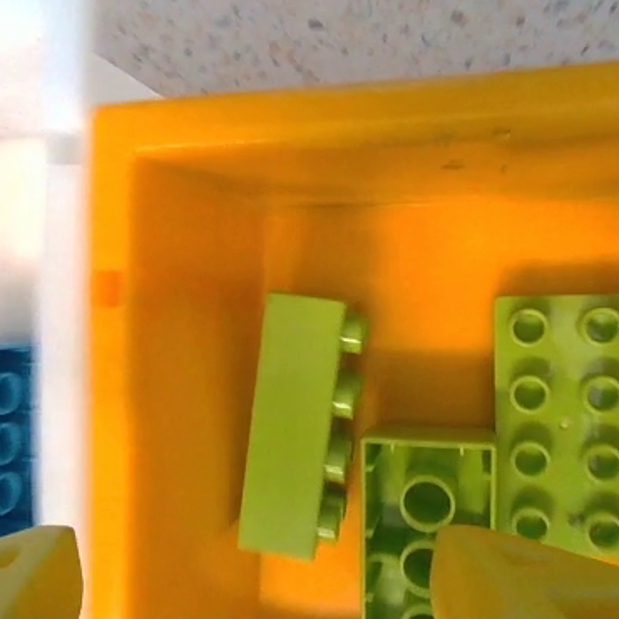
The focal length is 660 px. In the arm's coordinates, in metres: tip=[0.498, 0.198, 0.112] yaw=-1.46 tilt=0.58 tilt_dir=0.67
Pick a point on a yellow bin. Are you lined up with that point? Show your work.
Yellow bin: pixel (410, 107)
Where the gripper would land: (346, 464)
Gap right in the picture ≈ 0.021 m
Gap up in the picture ≈ 0.068 m
Picture right, in the arm's axes = (cos(yaw), sin(yaw)) = (cos(-1.46), sin(-1.46)) = (0.111, -0.994)
Picture up, in the arm's axes = (-sin(yaw), cos(yaw)) = (0.994, 0.111)
Move = gap right × picture right + gap up × picture up = 0.021 × (0.111, -0.994) + 0.068 × (0.994, 0.111) = (0.070, -0.013) m
Target = tip + move = (0.498, 0.198) + (0.070, -0.013) = (0.568, 0.185) m
Length of the move = √(0.070² + (-0.013)²) = 0.071 m
Lined up (within 0.02 m)? 0.071 ≥ 0.02, so no
